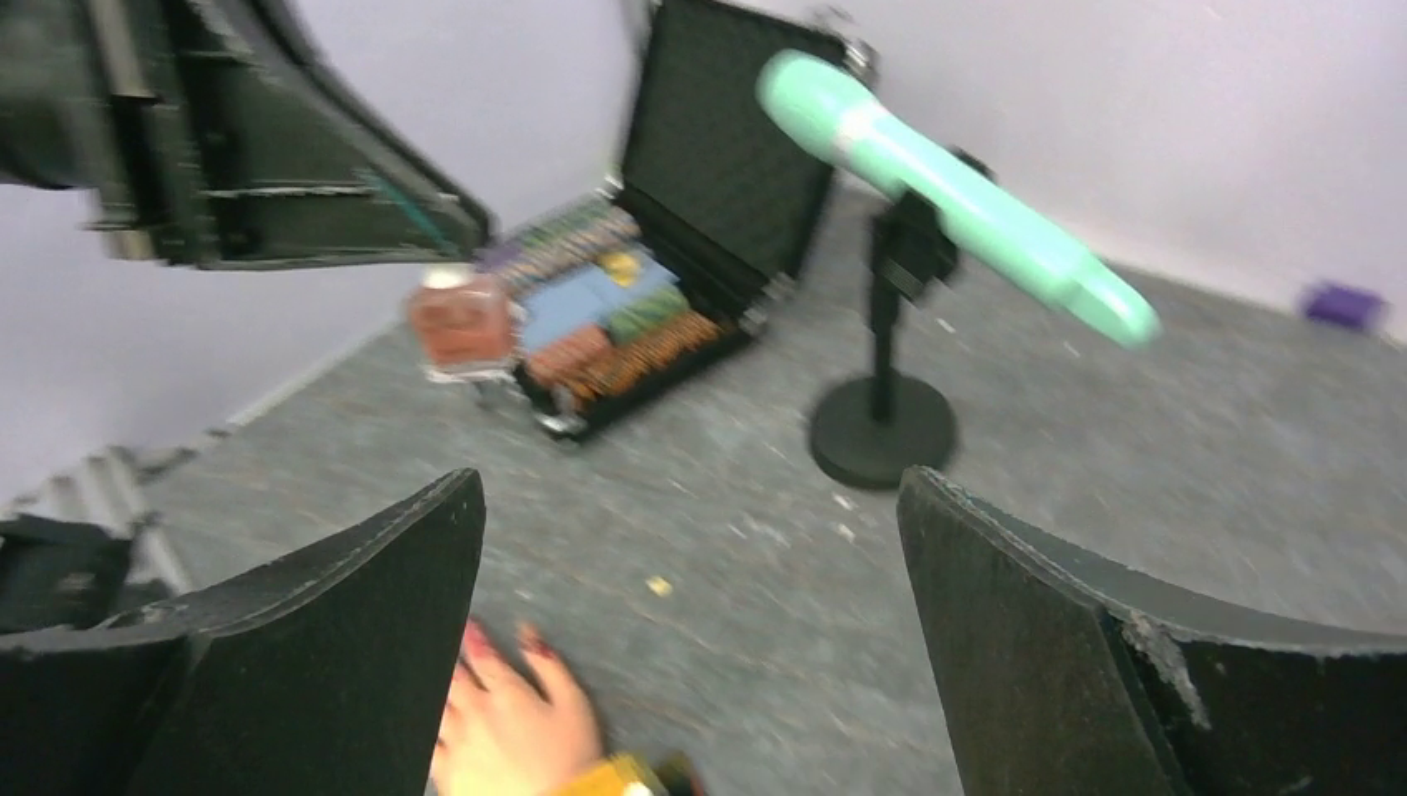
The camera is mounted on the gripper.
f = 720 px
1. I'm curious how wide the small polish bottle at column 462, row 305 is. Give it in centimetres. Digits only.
3.5
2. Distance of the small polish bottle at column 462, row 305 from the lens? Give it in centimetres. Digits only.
25.1
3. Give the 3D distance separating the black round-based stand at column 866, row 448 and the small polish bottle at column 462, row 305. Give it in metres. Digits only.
0.334
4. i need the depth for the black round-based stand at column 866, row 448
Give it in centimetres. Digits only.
50.9
